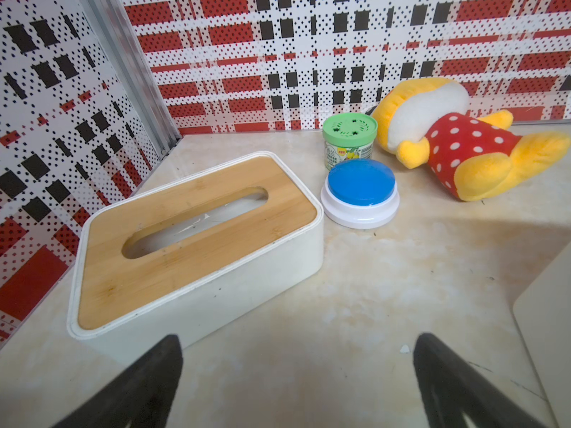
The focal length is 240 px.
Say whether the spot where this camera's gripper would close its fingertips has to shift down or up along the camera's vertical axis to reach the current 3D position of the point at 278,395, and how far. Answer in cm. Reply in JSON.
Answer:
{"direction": "down", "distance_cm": 6.5}

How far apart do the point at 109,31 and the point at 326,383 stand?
1.658 feet

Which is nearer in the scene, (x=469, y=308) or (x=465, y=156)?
(x=469, y=308)

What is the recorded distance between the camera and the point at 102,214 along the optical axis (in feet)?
0.734

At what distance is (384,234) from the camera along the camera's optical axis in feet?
0.799

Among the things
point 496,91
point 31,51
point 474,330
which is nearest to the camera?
point 474,330

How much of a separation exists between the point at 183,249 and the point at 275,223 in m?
0.071

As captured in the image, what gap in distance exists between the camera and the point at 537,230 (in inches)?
8.82

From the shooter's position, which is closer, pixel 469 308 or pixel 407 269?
pixel 469 308

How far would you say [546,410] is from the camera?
14.0 cm

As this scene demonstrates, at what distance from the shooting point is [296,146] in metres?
0.387

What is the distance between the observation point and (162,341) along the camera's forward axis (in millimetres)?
91

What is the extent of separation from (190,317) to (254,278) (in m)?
0.051

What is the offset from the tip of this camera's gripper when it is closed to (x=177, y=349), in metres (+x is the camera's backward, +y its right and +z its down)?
(-0.002, -0.047, 0.001)

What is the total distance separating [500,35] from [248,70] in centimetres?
38.6

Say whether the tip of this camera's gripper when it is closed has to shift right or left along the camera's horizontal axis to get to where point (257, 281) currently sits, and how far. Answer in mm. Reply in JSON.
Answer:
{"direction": "left", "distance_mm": 26}

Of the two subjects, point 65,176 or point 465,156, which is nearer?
point 465,156

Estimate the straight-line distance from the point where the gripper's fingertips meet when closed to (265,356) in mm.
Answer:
102

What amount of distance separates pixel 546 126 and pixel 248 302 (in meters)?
0.494

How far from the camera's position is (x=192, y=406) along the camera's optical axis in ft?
0.549

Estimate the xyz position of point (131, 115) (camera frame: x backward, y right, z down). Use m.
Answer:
(-0.427, -0.264, -0.159)

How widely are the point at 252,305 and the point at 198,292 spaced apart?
5.4cm

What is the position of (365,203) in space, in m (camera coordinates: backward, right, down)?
(-0.241, 0.082, -0.010)

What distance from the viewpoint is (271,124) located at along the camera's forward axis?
47.6 centimetres

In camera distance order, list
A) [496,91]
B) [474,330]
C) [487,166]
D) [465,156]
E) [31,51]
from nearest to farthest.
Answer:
1. [474,330]
2. [487,166]
3. [465,156]
4. [31,51]
5. [496,91]

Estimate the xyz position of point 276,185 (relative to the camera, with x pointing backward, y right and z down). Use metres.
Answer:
(-0.225, -0.007, -0.025)

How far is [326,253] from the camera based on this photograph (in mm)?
237
